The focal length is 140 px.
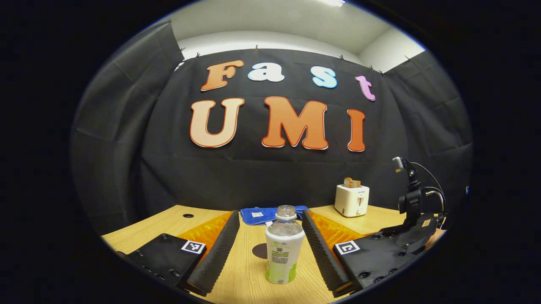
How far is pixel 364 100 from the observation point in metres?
0.743

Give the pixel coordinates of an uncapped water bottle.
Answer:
(284, 249)

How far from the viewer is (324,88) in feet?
2.355

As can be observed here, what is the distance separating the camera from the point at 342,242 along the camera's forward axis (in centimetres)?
7.0

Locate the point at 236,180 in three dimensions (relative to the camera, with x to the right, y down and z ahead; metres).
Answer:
(-0.164, 0.146, 0.622)

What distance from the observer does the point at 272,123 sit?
25.22 inches

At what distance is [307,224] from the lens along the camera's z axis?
12.1 centimetres

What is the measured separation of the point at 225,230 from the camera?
98 millimetres

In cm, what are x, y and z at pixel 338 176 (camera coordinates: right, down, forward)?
(39.5, 14.8, 69.9)

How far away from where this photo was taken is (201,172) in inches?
23.06

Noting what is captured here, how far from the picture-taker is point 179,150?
22.42 inches

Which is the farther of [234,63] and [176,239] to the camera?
[234,63]

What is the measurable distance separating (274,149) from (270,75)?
1.743 ft

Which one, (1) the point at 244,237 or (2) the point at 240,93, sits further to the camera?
(2) the point at 240,93

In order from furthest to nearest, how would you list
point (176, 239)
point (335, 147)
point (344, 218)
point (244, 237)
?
point (335, 147) → point (344, 218) → point (244, 237) → point (176, 239)

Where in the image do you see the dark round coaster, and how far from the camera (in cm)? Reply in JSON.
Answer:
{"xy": [258, 251], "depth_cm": 28.5}

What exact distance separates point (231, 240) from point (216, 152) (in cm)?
54.6

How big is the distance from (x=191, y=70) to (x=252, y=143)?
2.652 ft

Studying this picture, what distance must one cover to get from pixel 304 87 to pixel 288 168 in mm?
552
